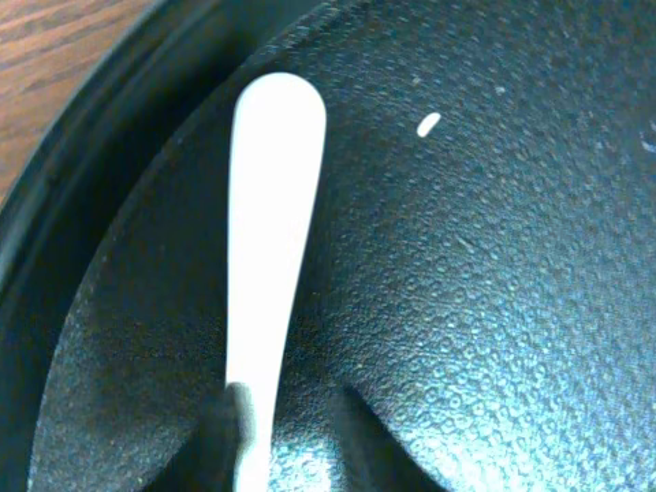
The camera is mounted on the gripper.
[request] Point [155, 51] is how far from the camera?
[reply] 97 mm.
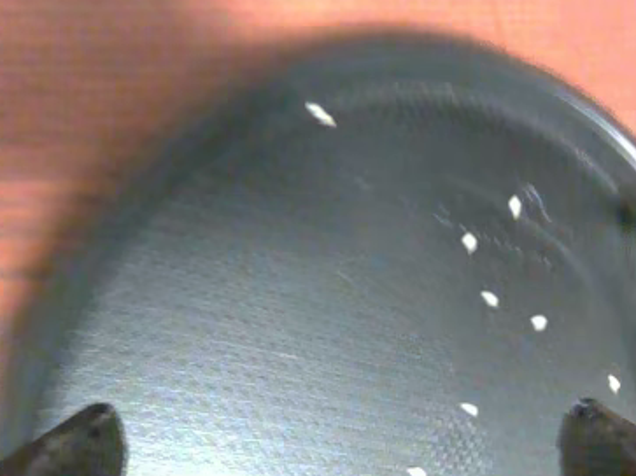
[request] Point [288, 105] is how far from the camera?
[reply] 238 mm.
